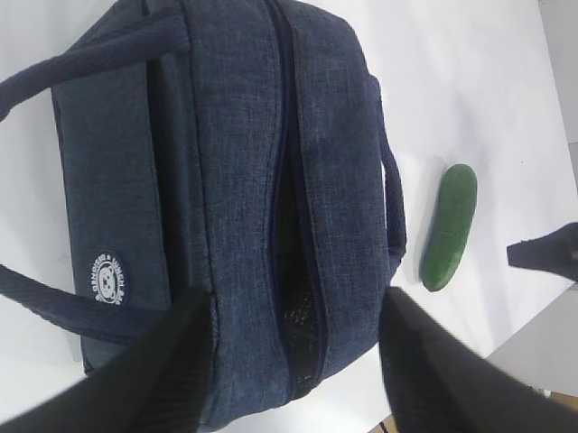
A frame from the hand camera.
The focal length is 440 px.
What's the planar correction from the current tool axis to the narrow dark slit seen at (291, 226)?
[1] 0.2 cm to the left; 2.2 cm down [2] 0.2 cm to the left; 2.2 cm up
1
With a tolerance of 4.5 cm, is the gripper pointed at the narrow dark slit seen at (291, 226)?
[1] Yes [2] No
1
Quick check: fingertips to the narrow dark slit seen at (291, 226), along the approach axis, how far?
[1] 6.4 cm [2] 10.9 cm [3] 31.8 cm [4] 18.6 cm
2
